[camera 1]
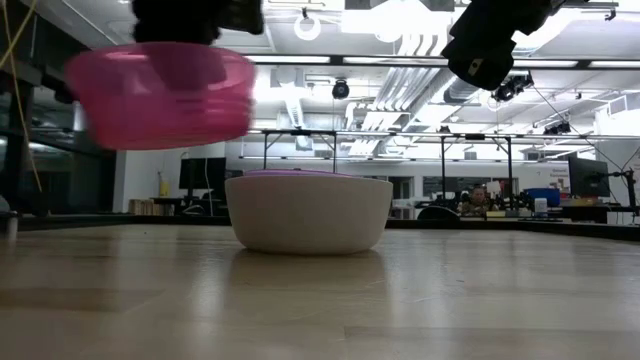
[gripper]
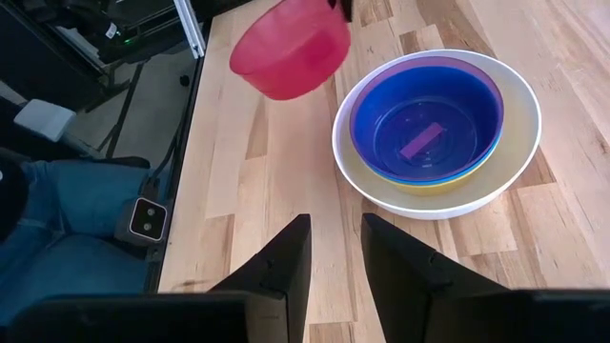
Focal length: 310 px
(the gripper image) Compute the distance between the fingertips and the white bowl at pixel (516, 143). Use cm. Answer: 18.1 cm
